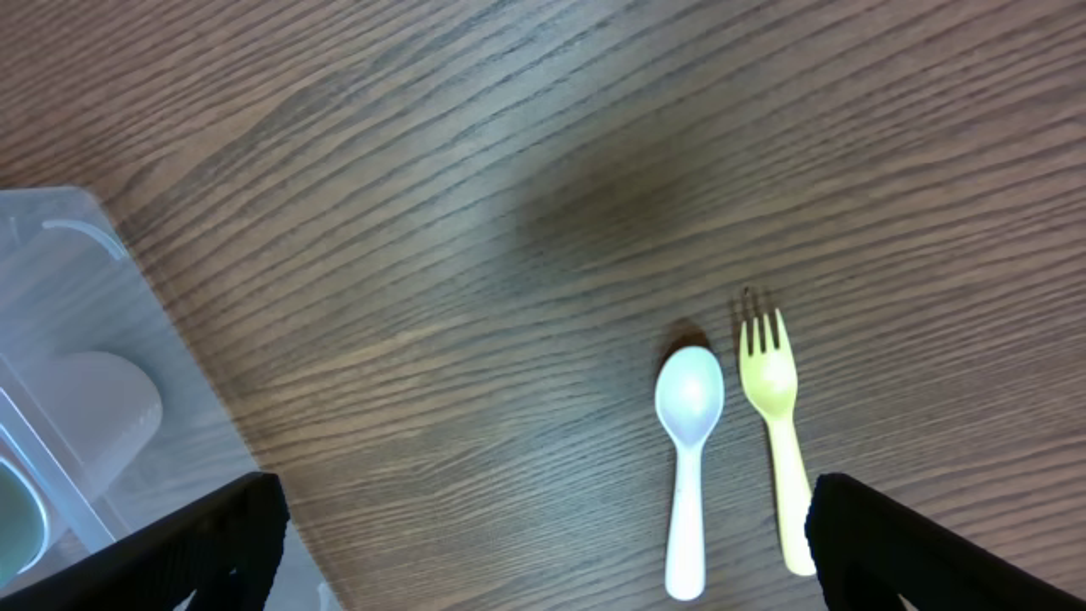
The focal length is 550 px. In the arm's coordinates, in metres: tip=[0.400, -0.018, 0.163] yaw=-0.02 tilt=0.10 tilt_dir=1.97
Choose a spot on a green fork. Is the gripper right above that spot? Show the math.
Green fork: pixel (767, 365)
Going straight down, the gripper lands at: (554, 256)
Offset right in the image ≈ 0.101 m
Offset up in the image ≈ -0.048 m
Image right, in the arm's axes = (cos(yaw), sin(yaw)) = (cos(-0.02), sin(-0.02)) = (1.000, -0.020)
Image up, in the arm's axes = (-sin(yaw), cos(yaw)) = (0.020, 1.000)
Move = offset right * image right + offset up * image up = 0.101 * (1.000, -0.020) + (-0.048) * (0.020, 1.000) = (0.100, -0.050) m
Target = tip + move = (0.400, -0.018) + (0.100, -0.050) = (0.500, -0.068) m
Distance to move = sqrt(0.100^2 + (-0.050)^2) = 0.112 m
Lined up (within 0.02 m)? 0.112 >= 0.02, so no
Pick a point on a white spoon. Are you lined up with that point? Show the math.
White spoon: pixel (691, 375)
Going straight down, the gripper lands at: (554, 256)
Offset right in the image ≈ 0.065 m
Offset up in the image ≈ -0.053 m
Image right, in the arm's axes = (cos(yaw), sin(yaw)) = (cos(-0.02), sin(-0.02)) = (1.000, -0.020)
Image up, in the arm's axes = (-sin(yaw), cos(yaw)) = (0.020, 1.000)
Move = offset right * image right + offset up * image up = 0.065 * (1.000, -0.020) + (-0.053) * (0.020, 1.000) = (0.064, -0.054) m
Target = tip + move = (0.400, -0.018) + (0.064, -0.054) = (0.464, -0.072) m
Distance to move = sqrt(0.064^2 + (-0.054)^2) = 0.084 m
Lined up (within 0.02 m)? 0.084 >= 0.02, so no
